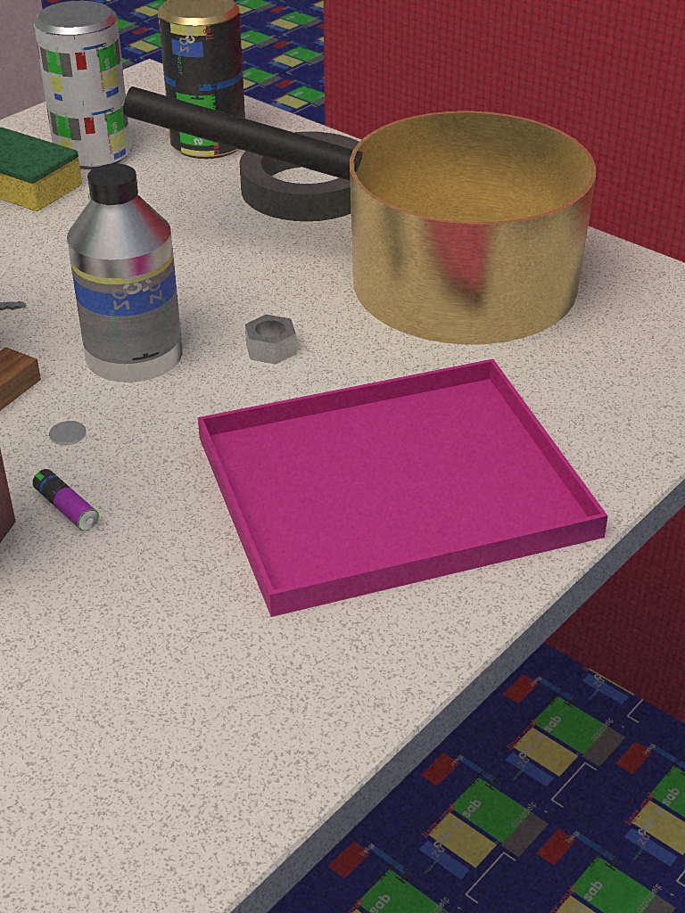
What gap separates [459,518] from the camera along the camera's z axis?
30.77 inches

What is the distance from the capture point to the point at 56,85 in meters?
1.086

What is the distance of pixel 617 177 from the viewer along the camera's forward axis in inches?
52.79

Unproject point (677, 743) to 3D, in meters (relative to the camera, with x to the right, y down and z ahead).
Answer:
(0.410, 0.351, 1.646)

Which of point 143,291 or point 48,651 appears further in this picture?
point 143,291

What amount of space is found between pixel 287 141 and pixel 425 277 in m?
0.147

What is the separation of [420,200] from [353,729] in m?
0.497

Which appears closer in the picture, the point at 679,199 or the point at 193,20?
the point at 193,20

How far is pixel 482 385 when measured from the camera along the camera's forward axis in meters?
0.883

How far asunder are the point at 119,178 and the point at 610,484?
0.354 metres

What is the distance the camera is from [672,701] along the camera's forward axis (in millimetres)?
1664

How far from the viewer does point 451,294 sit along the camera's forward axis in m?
0.901

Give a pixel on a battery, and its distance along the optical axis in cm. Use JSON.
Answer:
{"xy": [65, 499], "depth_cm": 78.0}

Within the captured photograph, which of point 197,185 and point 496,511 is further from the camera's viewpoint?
point 197,185

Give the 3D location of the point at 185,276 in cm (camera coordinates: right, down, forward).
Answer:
(-11.7, -13.3, 99.7)

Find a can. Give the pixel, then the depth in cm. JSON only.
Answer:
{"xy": [84, 80], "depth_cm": 107.9}

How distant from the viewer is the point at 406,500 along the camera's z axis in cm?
79.4

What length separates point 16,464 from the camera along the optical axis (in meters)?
0.827

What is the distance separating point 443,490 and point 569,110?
672mm
